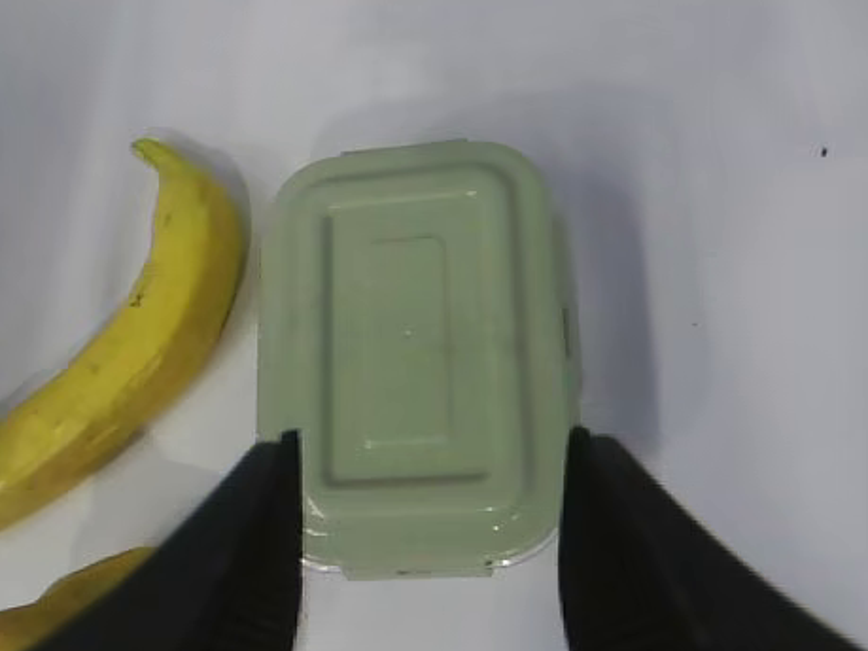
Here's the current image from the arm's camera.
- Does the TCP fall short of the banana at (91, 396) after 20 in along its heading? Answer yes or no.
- no
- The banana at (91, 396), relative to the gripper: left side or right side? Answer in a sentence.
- In this image, the banana at (91, 396) sits on the gripper's left.
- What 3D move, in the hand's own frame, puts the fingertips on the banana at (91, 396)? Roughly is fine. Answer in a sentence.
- Using the gripper's own axes, the move from the fingertips to the banana at (91, 396) is 12 cm left, 10 cm down and 20 cm forward.
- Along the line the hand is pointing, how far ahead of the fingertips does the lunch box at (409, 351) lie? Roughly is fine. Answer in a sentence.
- In the pointing direction, the distance still to close between the jaws and the lunch box at (409, 351) is 17 cm.
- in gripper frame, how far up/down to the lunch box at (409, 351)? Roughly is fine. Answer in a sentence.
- The up/down offset of the lunch box at (409, 351) from the tool axis, in gripper coordinates, is 7 cm down.
